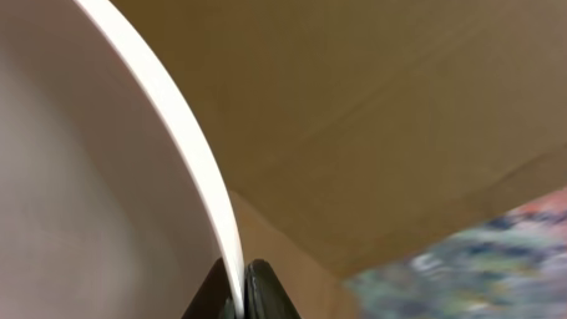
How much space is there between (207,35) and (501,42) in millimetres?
283

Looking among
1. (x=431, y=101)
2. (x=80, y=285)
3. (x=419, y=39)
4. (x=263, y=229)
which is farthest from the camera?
(x=263, y=229)

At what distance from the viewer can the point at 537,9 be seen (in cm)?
35.3

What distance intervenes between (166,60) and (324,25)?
0.19 meters

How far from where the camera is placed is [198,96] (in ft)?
1.57

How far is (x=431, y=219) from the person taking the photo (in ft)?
1.68

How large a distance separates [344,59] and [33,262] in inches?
13.49

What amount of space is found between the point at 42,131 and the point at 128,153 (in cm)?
3.3

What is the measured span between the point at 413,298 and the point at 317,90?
0.36m

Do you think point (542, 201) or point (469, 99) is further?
point (542, 201)

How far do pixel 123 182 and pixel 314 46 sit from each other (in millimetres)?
324

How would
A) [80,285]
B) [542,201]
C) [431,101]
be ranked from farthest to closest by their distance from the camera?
[542,201] → [431,101] → [80,285]

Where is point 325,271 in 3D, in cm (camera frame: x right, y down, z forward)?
(5.8, 15.8, 59.5)

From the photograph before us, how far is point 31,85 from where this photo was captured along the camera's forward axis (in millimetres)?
116

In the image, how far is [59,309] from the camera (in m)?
0.14

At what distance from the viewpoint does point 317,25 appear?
397 millimetres

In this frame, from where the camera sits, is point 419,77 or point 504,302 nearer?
point 419,77

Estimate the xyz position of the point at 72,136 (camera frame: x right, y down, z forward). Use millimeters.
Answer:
(-67, -7, 121)

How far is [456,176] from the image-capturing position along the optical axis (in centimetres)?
46.8

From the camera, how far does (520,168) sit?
1.467 ft

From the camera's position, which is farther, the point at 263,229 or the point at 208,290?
the point at 263,229

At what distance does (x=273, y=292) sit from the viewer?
0.08m

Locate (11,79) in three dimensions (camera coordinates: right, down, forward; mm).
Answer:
(-85, -25, 116)
